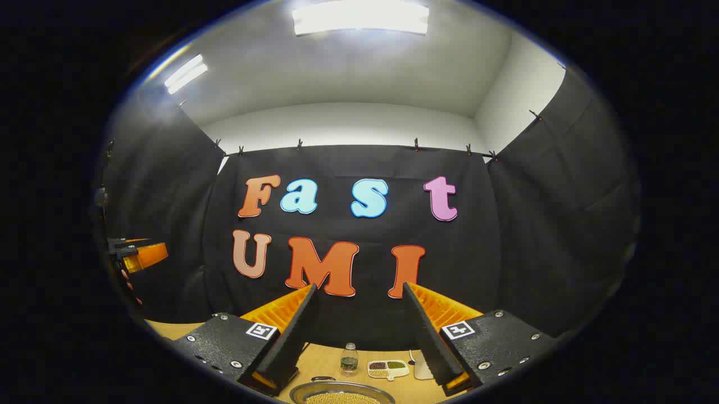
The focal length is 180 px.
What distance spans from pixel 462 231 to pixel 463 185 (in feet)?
1.03

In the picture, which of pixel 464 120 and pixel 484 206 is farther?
pixel 464 120

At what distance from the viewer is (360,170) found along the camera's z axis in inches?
38.55

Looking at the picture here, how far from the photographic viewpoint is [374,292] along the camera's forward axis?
739 millimetres

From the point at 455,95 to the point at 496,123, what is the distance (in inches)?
28.41

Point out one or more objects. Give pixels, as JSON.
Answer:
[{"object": "divided dish", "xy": [388, 368]}]

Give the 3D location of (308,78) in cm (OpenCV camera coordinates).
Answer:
(-66.7, -185.3, 167.0)

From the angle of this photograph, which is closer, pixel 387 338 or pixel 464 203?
pixel 387 338

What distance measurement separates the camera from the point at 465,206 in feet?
2.84

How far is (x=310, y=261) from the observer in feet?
2.59

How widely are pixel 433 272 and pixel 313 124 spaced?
2169 millimetres

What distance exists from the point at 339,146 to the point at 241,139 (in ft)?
5.92

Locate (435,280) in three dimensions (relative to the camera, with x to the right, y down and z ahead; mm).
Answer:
(354, 399, 734)

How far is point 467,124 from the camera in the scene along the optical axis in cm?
206.0

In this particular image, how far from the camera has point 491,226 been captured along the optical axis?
2.585 ft

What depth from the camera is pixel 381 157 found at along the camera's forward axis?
1.01 meters

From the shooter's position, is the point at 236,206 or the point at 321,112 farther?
the point at 321,112

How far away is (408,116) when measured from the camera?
2.07m
